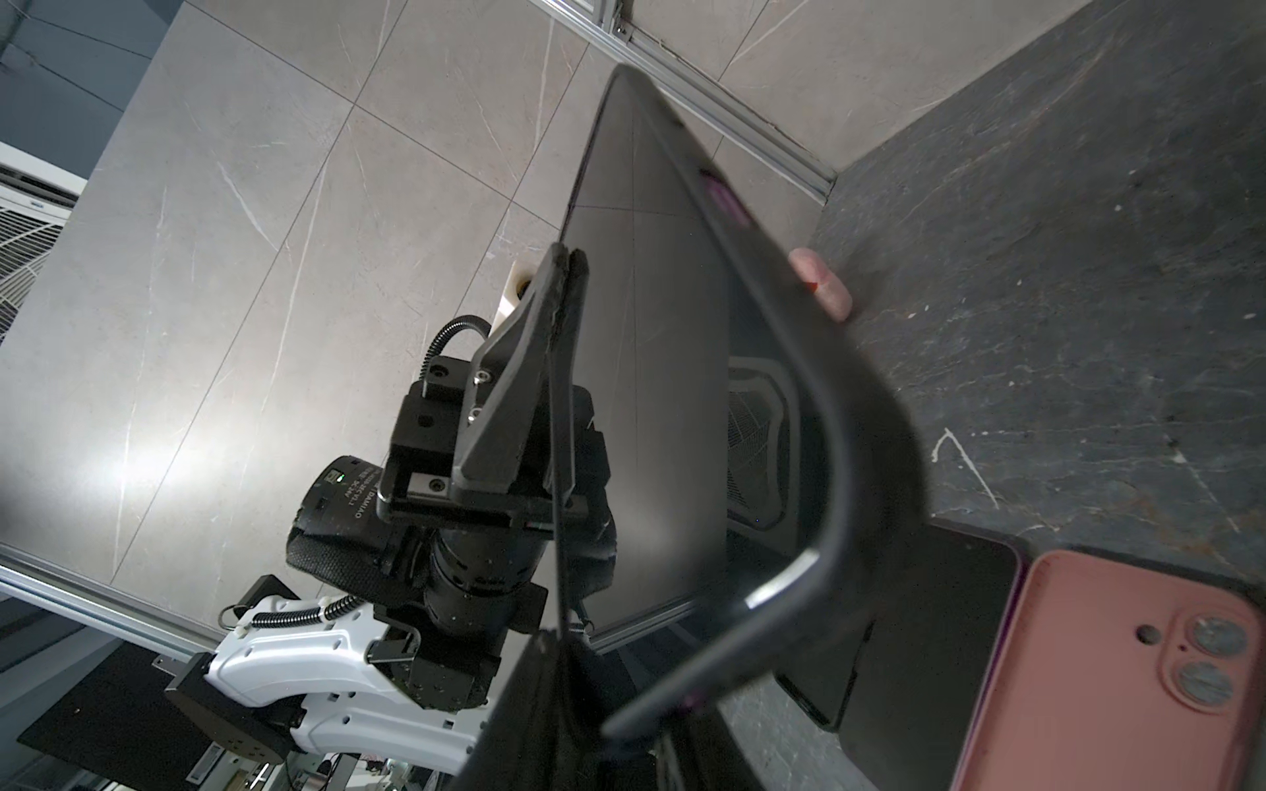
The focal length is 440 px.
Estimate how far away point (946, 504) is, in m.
0.293
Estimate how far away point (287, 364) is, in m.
0.632
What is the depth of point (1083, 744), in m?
0.190
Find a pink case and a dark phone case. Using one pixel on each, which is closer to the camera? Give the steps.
Pink case: pixel (1092, 720), depth ≈ 19.0 cm
Dark phone case: pixel (894, 685), depth ≈ 27.0 cm
Depths: 19.0 < 27.0
Closer to the camera: pink case
